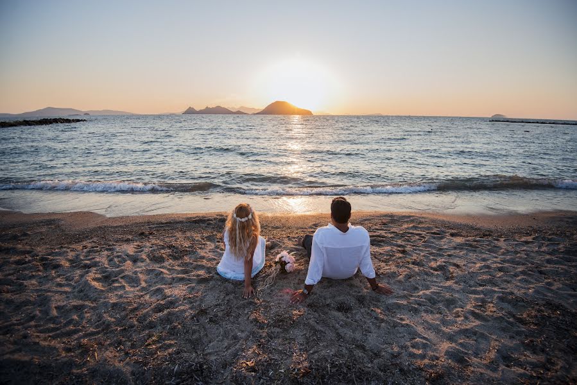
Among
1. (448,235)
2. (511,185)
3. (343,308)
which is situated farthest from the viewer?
(511,185)

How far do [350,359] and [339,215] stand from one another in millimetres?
1713

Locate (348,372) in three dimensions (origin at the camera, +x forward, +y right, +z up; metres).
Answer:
(2.87, 0.65, -1.95)

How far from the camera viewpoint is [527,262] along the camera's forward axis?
5.07 meters

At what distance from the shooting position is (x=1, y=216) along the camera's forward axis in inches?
302

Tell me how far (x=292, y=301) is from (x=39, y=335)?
319 cm

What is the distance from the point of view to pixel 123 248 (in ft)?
18.2

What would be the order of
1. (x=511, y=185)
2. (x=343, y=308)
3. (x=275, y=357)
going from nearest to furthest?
(x=275, y=357), (x=343, y=308), (x=511, y=185)

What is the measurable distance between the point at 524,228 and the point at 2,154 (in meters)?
28.8

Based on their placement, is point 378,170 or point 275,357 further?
point 378,170

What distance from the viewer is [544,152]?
22266 millimetres

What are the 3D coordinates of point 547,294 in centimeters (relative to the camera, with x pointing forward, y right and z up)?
(409, 401, -158)

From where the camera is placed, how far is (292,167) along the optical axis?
1587cm

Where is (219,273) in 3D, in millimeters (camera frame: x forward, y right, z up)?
(4574, -1188, -1404)

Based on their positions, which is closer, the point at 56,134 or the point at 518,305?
the point at 518,305

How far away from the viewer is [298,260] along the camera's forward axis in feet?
17.2

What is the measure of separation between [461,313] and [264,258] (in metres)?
3.18

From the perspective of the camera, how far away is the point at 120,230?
6.69 m

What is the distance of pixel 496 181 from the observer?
1195 cm

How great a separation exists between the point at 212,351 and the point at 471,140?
3709 cm

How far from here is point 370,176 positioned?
1398 centimetres

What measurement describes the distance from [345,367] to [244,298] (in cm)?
176

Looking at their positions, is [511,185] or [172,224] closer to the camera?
[172,224]
